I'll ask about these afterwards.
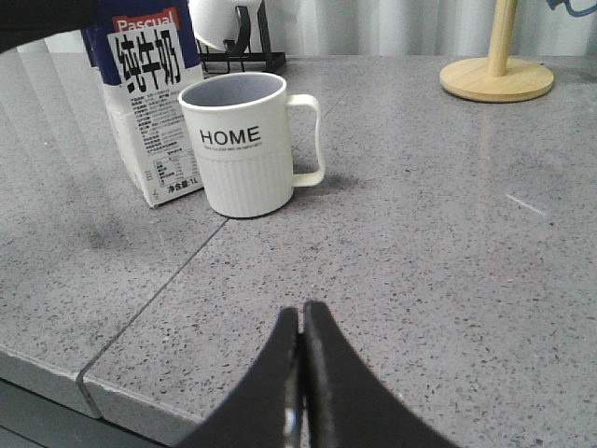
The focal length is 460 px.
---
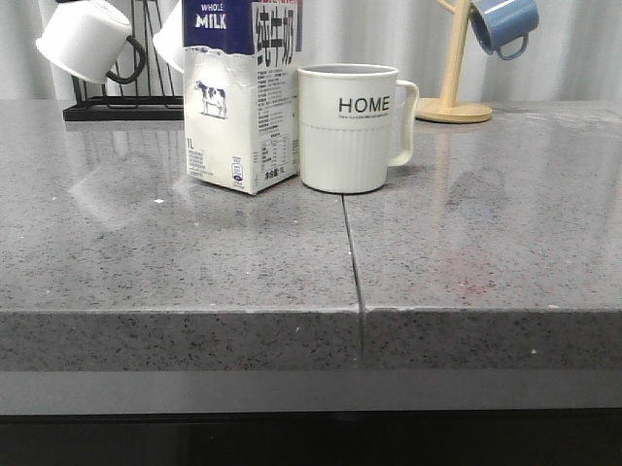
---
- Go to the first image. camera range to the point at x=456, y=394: 229mm.
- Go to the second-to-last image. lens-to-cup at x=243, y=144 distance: 337mm.
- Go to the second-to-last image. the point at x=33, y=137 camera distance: 574mm.
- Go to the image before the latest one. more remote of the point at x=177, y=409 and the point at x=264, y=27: The point at x=264, y=27.
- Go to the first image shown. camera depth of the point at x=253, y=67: 721mm.
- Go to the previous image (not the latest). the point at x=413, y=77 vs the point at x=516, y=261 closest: The point at x=516, y=261.
